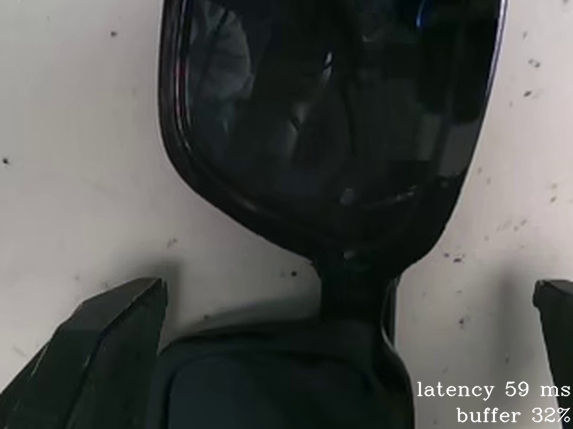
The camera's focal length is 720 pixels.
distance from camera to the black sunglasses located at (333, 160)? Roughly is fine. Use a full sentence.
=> The distance between the camera and the black sunglasses located at (333, 160) comes out to 5 in.
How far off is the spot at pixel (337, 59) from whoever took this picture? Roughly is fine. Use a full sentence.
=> The estimated depth of the spot at pixel (337, 59) from the camera is 5 in.
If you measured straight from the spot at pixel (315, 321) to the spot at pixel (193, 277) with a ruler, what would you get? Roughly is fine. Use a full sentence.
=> The actual distance between the spot at pixel (315, 321) and the spot at pixel (193, 277) is close to 1 in.
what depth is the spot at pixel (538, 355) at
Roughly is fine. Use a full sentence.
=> Measured from the camera, the spot at pixel (538, 355) is 6 in away.
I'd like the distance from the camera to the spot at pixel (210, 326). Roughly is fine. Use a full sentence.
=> From the lens, the spot at pixel (210, 326) is about 5 in away.
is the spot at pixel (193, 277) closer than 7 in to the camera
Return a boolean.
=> true
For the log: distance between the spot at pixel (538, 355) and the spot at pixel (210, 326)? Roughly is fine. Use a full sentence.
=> A string stretched from the spot at pixel (538, 355) to the spot at pixel (210, 326) would measure 3 in.
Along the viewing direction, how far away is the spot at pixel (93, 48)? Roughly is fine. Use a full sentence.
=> The spot at pixel (93, 48) is at a depth of 5 in.
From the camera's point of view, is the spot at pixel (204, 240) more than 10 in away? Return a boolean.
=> false
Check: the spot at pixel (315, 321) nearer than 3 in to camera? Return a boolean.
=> false
